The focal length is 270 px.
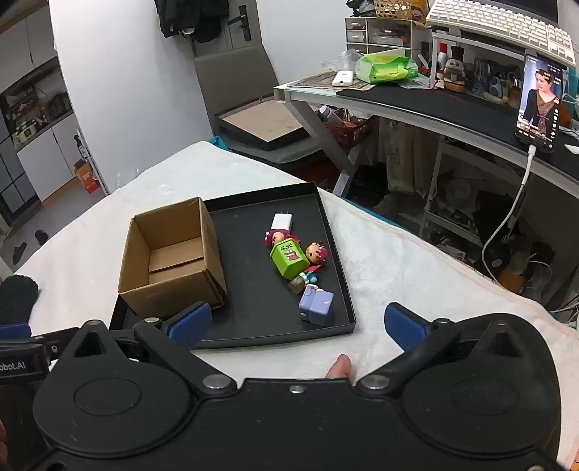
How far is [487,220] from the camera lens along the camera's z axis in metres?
0.666

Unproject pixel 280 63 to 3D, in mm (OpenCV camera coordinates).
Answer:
(-73, -815, 1076)

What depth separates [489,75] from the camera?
45.2 centimetres

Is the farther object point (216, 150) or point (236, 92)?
point (236, 92)

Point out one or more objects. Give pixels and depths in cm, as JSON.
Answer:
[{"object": "lilac block", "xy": [317, 303], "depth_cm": 37.3}, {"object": "red-haired doll", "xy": [317, 254], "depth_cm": 44.9}, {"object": "empty open cardboard box", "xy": [170, 254], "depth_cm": 51.0}, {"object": "green toy block", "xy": [290, 258], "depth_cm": 43.1}, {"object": "black tray", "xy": [337, 269], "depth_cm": 45.4}, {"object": "white charger", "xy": [282, 222], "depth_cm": 52.9}]

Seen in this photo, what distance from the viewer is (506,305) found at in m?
0.341

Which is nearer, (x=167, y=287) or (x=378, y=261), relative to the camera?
(x=167, y=287)

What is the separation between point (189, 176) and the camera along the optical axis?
2.529 feet

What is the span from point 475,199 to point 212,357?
840 millimetres

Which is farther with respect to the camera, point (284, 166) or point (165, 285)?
point (284, 166)

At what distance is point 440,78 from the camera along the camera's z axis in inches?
20.23

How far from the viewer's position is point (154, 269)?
48.1 cm

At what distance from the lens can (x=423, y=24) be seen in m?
0.529

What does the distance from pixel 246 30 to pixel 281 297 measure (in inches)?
52.38

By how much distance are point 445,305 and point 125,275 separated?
50.9cm

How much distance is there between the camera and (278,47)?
3.332ft

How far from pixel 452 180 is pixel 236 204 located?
64.9 centimetres

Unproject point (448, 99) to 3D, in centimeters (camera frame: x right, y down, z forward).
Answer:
(32.1, -29.2, 44.8)
